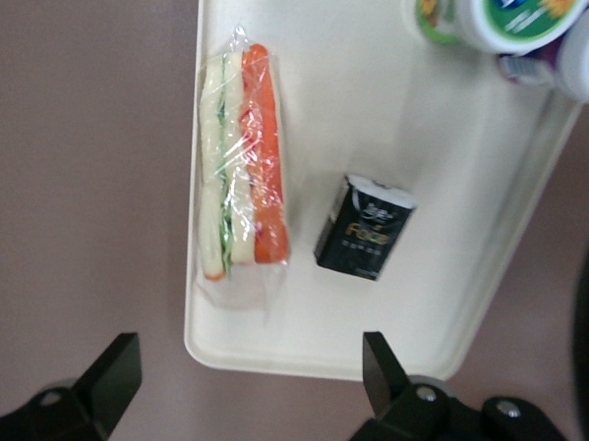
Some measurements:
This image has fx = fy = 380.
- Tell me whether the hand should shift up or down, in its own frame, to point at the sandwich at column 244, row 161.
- Move up.
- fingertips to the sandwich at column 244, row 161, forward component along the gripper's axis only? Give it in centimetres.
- Still 7.8cm.
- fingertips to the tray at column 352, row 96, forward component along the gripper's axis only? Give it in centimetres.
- Still 13.0cm.
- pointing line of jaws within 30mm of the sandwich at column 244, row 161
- No
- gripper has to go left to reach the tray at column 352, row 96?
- No
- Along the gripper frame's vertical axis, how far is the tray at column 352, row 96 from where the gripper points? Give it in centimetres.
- Go 11.5cm up.
